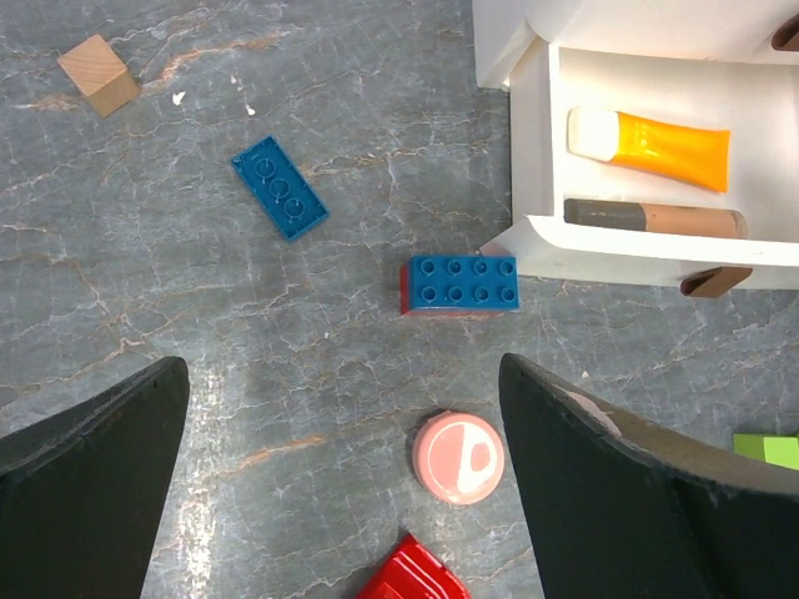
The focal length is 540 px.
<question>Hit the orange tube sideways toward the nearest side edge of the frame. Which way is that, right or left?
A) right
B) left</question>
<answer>A) right</answer>
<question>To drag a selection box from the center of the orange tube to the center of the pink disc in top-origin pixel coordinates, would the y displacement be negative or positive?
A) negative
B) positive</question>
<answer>B) positive</answer>
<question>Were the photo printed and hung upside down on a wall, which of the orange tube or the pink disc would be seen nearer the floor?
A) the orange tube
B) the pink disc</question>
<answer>A) the orange tube</answer>
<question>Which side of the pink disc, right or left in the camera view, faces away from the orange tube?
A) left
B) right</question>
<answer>A) left</answer>
